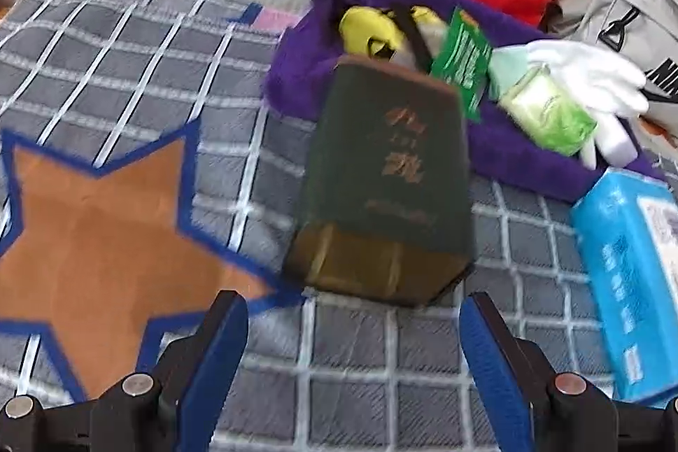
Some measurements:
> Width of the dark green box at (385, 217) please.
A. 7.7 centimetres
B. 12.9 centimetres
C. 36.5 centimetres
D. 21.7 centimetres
A
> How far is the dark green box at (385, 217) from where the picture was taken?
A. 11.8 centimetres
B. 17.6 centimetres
B
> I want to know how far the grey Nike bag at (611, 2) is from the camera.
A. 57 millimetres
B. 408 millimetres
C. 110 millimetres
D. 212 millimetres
B
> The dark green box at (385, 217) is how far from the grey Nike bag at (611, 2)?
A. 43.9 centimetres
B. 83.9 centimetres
A
